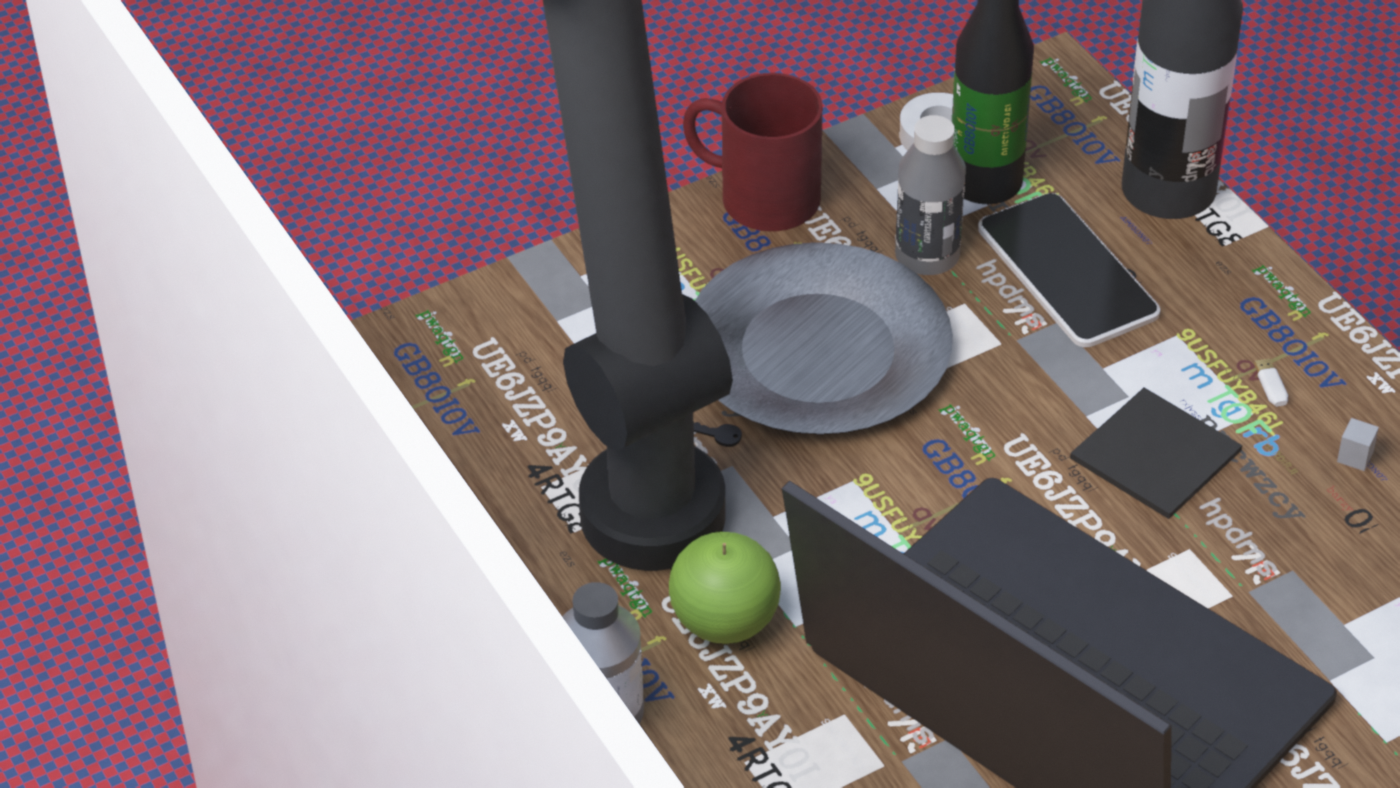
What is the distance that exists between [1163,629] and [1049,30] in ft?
6.339

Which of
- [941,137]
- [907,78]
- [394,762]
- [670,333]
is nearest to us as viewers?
[394,762]

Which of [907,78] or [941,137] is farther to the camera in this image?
[907,78]

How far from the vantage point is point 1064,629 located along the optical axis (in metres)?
2.171

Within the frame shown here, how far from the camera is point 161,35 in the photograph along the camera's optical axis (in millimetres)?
4011

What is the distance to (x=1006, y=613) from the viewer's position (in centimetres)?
218.1

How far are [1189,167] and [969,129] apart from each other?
0.173 metres

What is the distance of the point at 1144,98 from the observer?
2405 mm

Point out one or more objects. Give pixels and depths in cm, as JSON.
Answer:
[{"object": "plug", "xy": [1271, 382], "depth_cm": 233.8}, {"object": "block", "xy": [1357, 444], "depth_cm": 227.1}]

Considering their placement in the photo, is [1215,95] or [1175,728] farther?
[1215,95]

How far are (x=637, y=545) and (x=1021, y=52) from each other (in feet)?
1.648

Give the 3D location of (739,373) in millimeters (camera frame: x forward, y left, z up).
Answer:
(2352, -30, 15)

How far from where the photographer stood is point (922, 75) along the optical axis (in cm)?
393.7

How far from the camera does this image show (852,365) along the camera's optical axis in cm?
236.2

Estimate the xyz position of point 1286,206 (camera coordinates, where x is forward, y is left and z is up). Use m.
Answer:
(3.762, -0.705, 0.225)

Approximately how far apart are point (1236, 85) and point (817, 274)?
1.630 metres

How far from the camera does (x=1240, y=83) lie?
3918mm

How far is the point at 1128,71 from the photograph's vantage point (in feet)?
12.917
